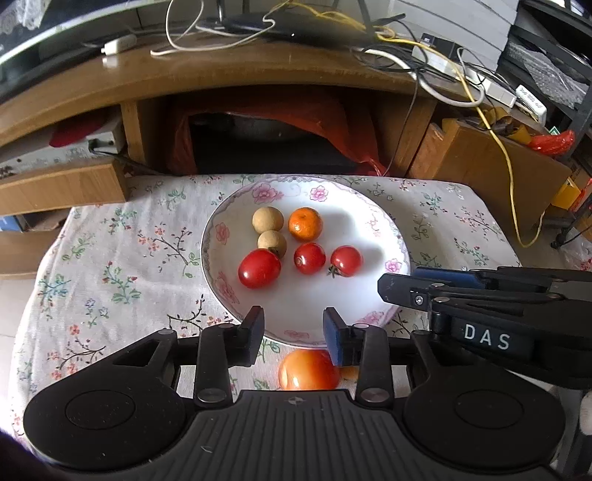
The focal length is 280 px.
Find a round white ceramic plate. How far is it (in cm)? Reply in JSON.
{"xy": [295, 301], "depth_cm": 23.2}
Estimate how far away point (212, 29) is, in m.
0.32
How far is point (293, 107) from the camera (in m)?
0.35
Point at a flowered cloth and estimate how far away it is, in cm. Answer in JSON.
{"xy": [120, 276], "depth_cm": 22.3}
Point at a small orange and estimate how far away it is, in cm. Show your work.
Position in the image: (305, 224)
Endpoints: (288, 224), (322, 224)
Span in pixels = 322 − 288 = 34 px
Physical span ≈ 3.2 cm
Distance from the camera = focal length × physical span / span in pixels = 280 × 3.2 / 34 = 26.4 cm
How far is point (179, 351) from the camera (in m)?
0.09
